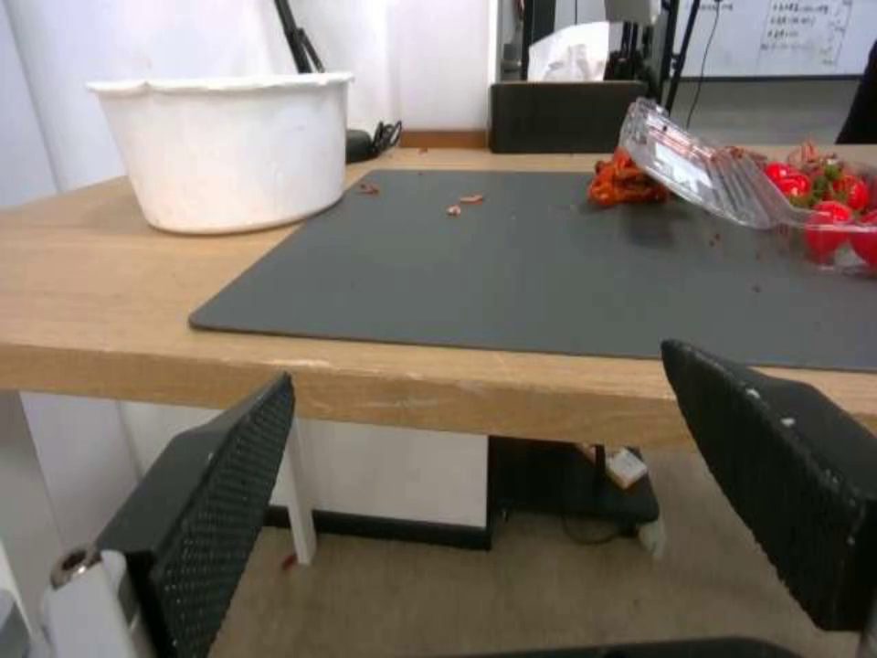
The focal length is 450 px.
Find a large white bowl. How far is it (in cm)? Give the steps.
Position in the image: (225, 146)
Opposite edges: (123, 159), (345, 149)
Span in pixels = √((345 - 123)² + (159 - 149)²) = 222 px
Actual span ≈ 19.5 cm
Distance = focal length × actual span / span in pixels = 450 × 19.5 / 222 = 39.5 cm
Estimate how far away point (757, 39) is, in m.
2.23
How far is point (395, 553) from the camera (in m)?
1.13
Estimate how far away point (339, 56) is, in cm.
78.9
